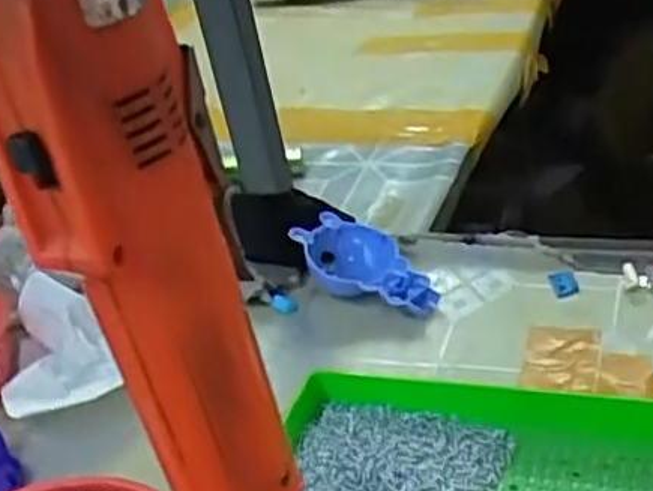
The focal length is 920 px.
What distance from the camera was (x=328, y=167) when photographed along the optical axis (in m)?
0.856

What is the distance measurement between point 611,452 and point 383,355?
0.169m

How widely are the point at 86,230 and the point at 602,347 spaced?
1.275 ft

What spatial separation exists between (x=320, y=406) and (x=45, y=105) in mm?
332

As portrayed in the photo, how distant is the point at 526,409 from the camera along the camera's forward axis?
448 mm

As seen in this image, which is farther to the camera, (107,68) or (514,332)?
(514,332)

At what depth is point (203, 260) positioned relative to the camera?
0.703 ft

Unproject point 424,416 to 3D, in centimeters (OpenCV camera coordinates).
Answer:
(5.0, 8.9, 47.1)

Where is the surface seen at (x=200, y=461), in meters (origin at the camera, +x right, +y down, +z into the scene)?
(-0.032, 0.055, 0.238)

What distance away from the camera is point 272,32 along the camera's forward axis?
1.135m

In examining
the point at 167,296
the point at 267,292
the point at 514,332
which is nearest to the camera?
the point at 167,296

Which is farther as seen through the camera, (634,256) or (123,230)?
(634,256)

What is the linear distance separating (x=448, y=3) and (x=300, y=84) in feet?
0.809

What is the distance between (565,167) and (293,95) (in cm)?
86.9

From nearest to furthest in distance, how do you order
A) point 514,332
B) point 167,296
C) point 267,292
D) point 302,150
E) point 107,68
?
point 107,68 < point 167,296 < point 514,332 < point 267,292 < point 302,150

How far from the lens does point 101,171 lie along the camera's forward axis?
0.193 meters

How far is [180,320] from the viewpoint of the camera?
0.710ft

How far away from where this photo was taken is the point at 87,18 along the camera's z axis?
0.595 ft

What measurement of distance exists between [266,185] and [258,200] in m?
0.011

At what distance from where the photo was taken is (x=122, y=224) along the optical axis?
0.200 metres

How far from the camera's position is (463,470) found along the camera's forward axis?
439 mm

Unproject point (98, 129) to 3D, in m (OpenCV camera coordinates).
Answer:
(-0.044, -0.022, 0.189)

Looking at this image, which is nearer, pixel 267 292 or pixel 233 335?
pixel 233 335
